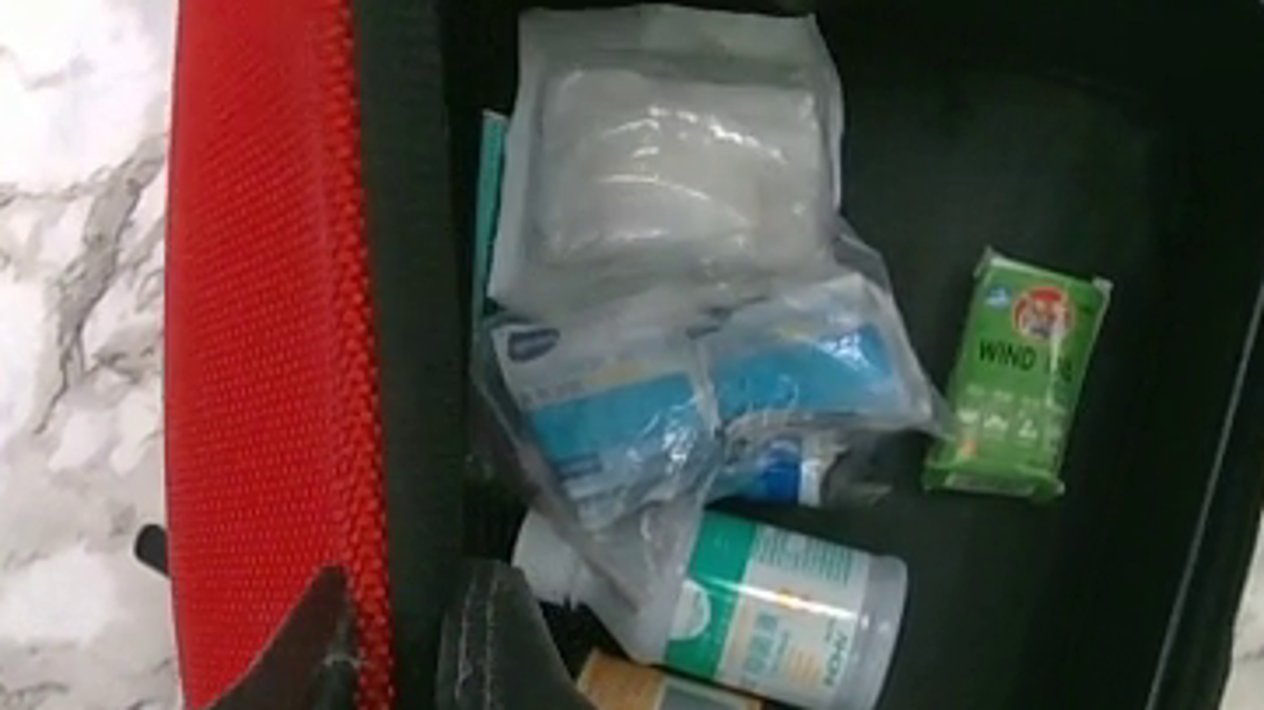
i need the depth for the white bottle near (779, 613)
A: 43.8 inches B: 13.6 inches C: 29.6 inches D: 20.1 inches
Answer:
B
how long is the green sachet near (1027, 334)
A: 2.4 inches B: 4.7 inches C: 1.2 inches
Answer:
A
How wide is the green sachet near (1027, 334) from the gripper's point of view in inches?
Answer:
1.3 inches
